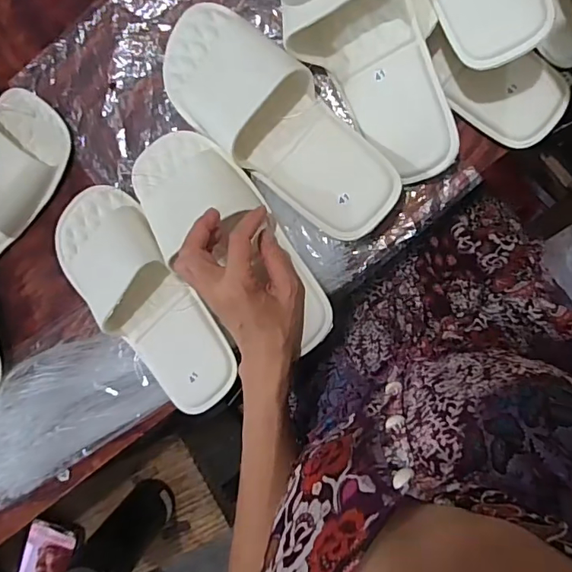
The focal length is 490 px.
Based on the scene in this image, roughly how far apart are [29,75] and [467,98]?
1.443ft

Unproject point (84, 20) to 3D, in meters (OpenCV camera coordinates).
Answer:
(-0.203, -0.272, 0.502)

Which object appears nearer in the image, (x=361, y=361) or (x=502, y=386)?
(x=502, y=386)

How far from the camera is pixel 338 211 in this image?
439 mm

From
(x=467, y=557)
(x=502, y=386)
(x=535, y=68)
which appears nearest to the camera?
(x=467, y=557)

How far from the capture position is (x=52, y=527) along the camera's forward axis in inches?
31.13

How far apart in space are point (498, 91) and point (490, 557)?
0.39 metres

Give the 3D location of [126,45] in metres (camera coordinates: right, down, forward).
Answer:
(-0.159, -0.244, 0.496)

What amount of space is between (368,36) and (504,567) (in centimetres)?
40.1

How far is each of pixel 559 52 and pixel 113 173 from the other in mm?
446

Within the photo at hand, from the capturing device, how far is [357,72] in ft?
1.43

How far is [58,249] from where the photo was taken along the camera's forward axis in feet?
1.72

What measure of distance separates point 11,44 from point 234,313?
37.9 centimetres

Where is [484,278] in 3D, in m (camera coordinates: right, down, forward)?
(0.219, -0.010, 0.521)

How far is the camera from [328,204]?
1.450 feet

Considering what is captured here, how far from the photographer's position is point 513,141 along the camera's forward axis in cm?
42.9

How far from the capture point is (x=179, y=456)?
74.2 cm

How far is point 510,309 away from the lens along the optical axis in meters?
0.42

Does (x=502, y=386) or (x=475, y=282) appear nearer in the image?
(x=502, y=386)

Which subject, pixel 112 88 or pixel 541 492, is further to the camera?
pixel 112 88

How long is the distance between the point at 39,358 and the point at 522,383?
482 millimetres

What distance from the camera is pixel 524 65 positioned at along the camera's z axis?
0.41 meters

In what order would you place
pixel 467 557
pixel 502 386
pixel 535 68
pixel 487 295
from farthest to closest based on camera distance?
pixel 487 295 > pixel 535 68 > pixel 502 386 > pixel 467 557
